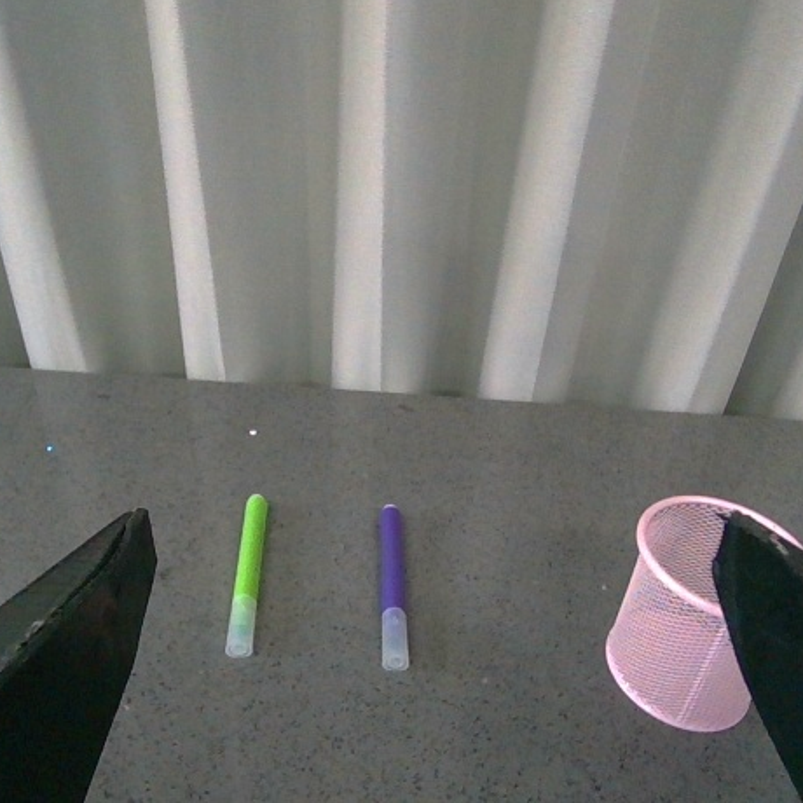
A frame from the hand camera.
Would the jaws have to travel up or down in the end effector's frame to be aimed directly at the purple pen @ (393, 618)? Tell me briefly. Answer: Go down.
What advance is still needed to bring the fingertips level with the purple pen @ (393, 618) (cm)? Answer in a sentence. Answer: The axial distance from the jaws to the purple pen @ (393, 618) is 22.1 cm.
